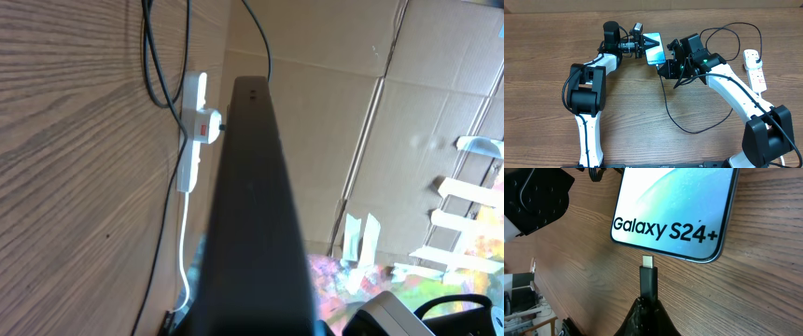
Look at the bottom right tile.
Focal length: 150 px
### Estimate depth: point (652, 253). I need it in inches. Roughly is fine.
11 in

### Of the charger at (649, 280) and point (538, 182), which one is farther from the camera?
point (538, 182)

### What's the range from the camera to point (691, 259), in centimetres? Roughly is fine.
8 cm

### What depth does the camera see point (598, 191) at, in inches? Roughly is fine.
15 in

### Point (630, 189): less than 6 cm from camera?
no

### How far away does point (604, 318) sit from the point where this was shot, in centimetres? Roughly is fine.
38 cm

